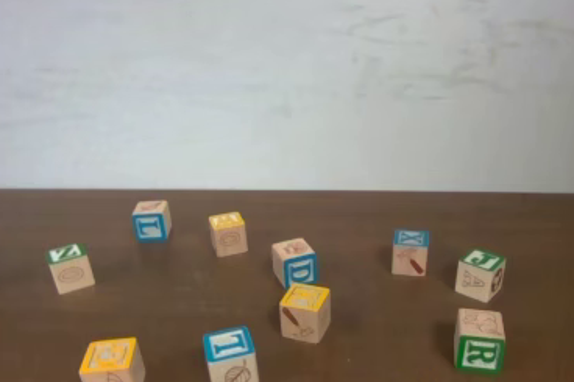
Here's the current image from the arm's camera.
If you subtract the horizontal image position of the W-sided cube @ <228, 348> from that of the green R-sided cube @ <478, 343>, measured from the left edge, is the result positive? Yes
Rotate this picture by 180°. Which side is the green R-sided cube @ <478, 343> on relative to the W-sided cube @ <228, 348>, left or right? Left
